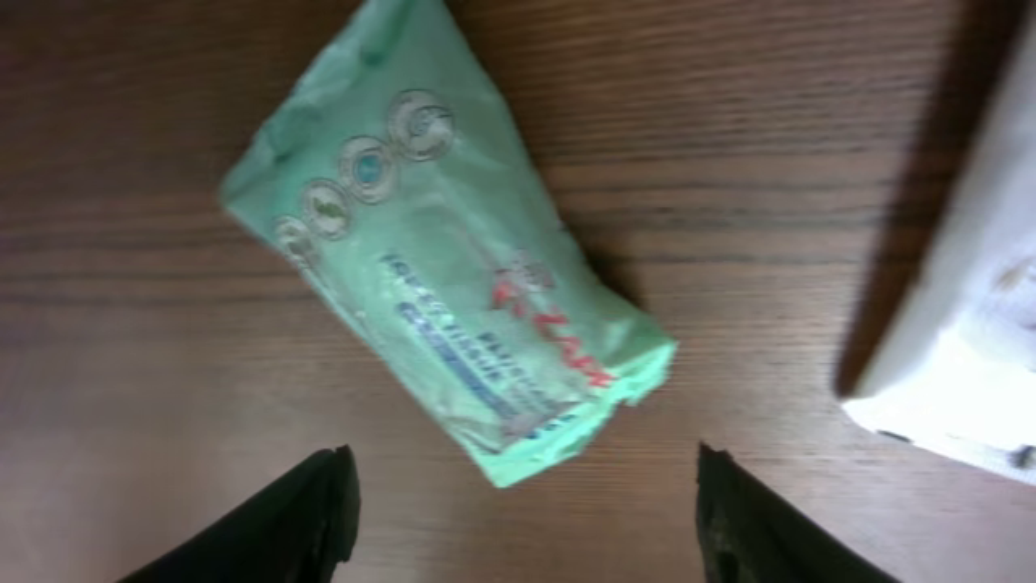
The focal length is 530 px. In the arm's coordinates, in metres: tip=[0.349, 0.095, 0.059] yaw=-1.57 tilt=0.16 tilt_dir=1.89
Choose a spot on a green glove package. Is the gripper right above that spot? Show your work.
Green glove package: pixel (382, 185)
Spot straight below the gripper: (533, 377)
Error right in the picture ≈ -0.033 m
Error up in the picture ≈ 0.043 m
Picture right, in the arm's axes = (cos(yaw), sin(yaw)) = (cos(-1.57), sin(-1.57)) = (0.001, -1.000)
Picture up, in the arm's axes = (-sin(yaw), cos(yaw)) = (1.000, 0.001)
Move = error right × picture right + error up × picture up = -0.033 × (0.001, -1.000) + 0.043 × (1.000, 0.001) = (0.043, 0.033) m
Target = tip + move = (0.349, 0.095) + (0.043, 0.033) = (0.392, 0.128) m
Distance to move = √(0.043² + 0.033²) = 0.054 m
Lined up (within 0.02 m)? 0.054 ≥ 0.02, so no
